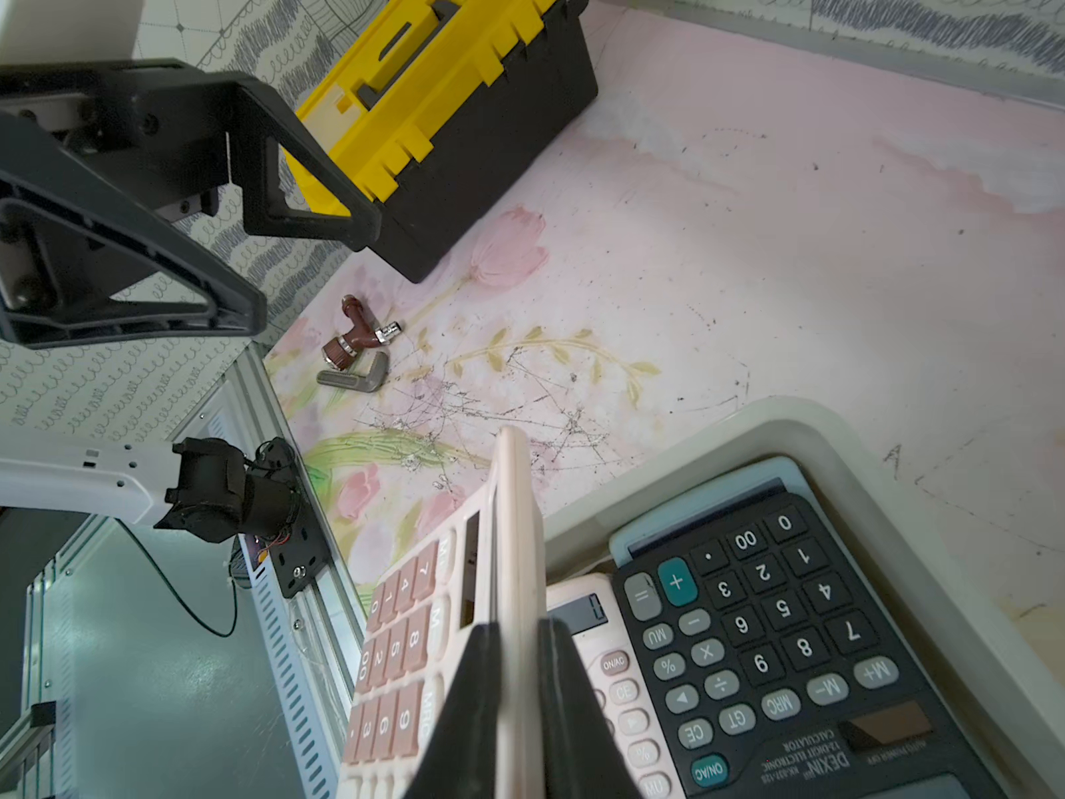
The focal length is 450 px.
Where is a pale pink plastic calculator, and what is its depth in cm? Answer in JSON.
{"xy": [416, 611], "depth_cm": 16.0}
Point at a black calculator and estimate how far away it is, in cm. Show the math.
Position in the image: (797, 703)
Edge pixels: (676, 762), (893, 624)
Apparent size = √((893 - 676)² + (762 - 624)²) = 257 px
Real size ≈ 12.0 cm
Distance from the camera = focal length · real size / apparent size = 450 · 12.0 / 257 = 21.0 cm
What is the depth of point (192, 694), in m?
0.54
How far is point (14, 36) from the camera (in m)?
0.14
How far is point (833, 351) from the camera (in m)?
0.35
